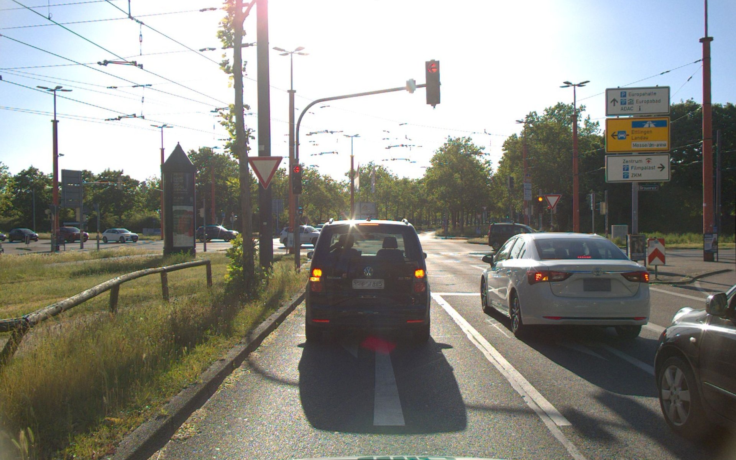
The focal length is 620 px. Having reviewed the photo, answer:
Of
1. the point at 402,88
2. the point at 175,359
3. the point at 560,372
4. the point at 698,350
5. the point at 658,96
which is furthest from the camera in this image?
the point at 658,96

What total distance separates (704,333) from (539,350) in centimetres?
354

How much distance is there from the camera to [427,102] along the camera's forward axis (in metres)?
16.9

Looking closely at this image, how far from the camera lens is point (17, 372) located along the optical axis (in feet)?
15.7

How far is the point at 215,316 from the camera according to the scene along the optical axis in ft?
28.6

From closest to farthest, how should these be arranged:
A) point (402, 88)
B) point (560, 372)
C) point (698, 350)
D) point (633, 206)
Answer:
point (698, 350)
point (560, 372)
point (402, 88)
point (633, 206)

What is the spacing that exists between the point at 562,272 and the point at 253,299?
6.00 m

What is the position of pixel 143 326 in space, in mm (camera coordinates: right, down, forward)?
(-2887, 1196, 7761)

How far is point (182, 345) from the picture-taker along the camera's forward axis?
23.0 feet

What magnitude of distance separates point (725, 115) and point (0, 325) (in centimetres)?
7179

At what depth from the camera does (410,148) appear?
3647 cm

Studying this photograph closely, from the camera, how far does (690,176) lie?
63612 mm

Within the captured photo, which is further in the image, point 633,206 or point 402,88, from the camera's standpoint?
point 633,206

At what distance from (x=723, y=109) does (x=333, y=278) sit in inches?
2751

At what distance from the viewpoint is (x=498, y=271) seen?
10.5m

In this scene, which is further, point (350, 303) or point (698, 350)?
point (350, 303)

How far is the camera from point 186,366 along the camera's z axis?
611cm

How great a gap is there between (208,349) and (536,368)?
3.66 metres

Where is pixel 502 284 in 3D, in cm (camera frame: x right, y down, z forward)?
(212, 91, 1020)

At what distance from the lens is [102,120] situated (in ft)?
72.6

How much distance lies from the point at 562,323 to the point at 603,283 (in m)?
0.74

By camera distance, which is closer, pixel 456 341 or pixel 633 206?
pixel 456 341

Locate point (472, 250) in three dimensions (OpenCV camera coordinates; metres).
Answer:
(6.60, 1.57, 41.57)
